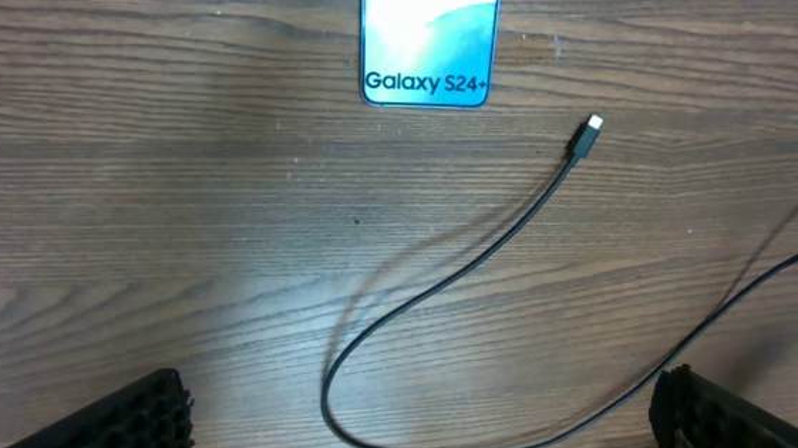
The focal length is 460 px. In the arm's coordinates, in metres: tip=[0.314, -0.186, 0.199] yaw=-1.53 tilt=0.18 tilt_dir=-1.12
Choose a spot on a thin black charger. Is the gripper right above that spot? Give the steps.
Thin black charger: pixel (454, 276)
Going straight down, the gripper lands at: (355, 161)
Offset right in the image ≈ 0.067 m
Offset up in the image ≈ -0.084 m
Image right, in the arm's axes = (cos(yaw), sin(yaw)) = (cos(-1.53), sin(-1.53)) = (0.041, -0.999)
Image up, in the arm's axes = (-sin(yaw), cos(yaw)) = (0.999, 0.041)
Move = offset right × image right + offset up × image up = 0.067 × (0.041, -0.999) + (-0.084) × (0.999, 0.041) = (-0.081, -0.070) m
Target = tip + move = (0.314, -0.186) + (-0.081, -0.070) = (0.233, -0.256) m
Distance to move = √((-0.081)² + (-0.070)²) = 0.107 m
Lined up (within 0.02 m)? 0.107 ≥ 0.02, so no
